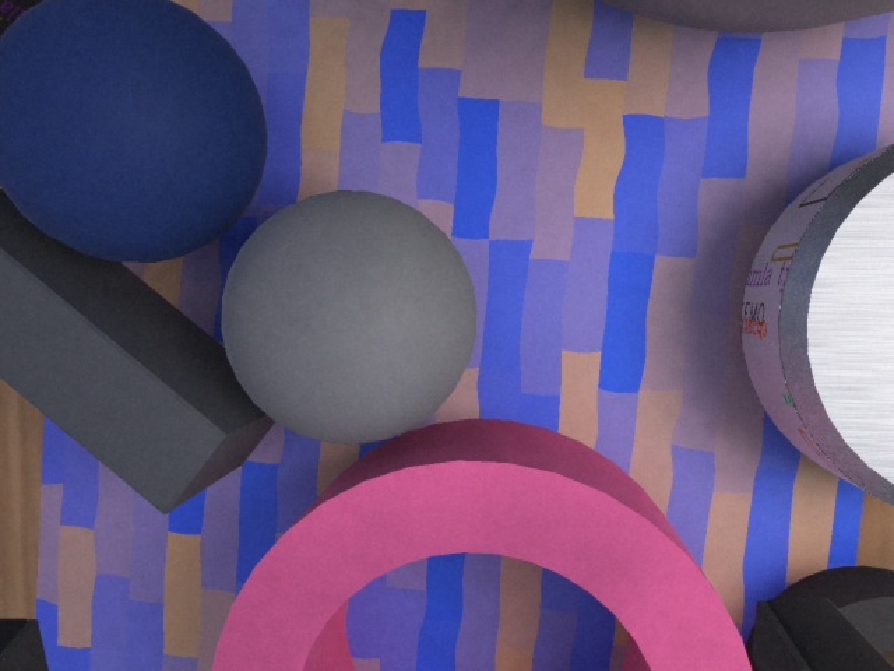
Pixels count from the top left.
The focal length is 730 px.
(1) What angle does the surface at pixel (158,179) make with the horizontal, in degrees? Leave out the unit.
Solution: 50
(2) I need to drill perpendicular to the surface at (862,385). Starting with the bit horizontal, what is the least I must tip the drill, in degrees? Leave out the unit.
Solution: 90
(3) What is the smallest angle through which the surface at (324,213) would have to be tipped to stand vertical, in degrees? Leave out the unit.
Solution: 40
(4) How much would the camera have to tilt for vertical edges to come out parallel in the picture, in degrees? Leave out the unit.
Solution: 84
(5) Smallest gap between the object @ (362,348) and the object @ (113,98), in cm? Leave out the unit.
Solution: 0.8
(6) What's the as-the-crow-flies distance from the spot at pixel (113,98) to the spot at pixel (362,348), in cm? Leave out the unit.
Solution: 6.6
